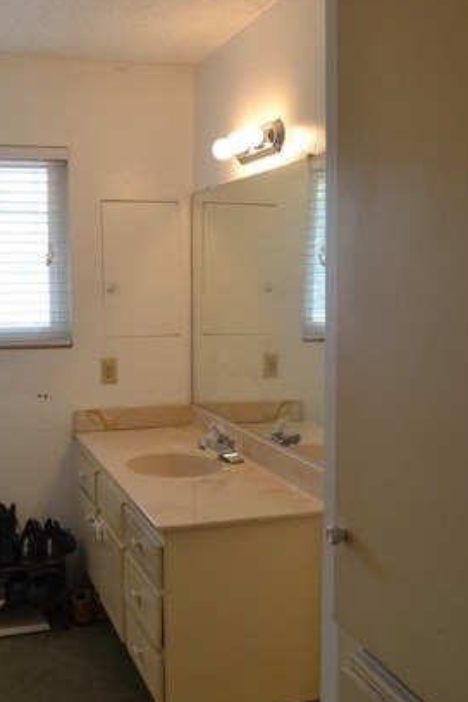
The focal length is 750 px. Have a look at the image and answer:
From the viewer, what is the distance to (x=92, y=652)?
117 inches

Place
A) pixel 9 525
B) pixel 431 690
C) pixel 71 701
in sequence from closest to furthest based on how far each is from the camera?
pixel 431 690
pixel 71 701
pixel 9 525

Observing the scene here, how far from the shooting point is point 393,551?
1142 mm

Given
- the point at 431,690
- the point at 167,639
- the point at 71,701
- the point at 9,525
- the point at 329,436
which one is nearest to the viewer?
the point at 431,690

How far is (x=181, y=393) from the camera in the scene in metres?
3.57

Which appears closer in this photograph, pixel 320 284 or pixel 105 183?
pixel 320 284

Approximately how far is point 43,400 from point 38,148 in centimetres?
111

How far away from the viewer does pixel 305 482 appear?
2.48m

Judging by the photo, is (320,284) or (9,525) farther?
(9,525)

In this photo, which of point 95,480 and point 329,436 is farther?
point 95,480

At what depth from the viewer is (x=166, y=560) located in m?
2.17

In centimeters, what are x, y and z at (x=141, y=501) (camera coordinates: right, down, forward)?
(-29, 47, 235)

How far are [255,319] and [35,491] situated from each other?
1.33 m

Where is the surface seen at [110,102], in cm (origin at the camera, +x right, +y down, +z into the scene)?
(-55, -111, 333)

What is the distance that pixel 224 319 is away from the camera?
3.20 meters

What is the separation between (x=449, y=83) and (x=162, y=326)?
261cm

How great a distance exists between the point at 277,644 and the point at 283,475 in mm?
573

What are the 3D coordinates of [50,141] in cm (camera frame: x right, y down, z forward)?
(-81, -92, 327)

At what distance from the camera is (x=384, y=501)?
1162mm

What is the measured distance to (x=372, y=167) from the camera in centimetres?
116

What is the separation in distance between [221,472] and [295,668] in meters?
0.72

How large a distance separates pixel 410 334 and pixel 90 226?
8.21ft

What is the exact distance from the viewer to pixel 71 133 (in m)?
3.29
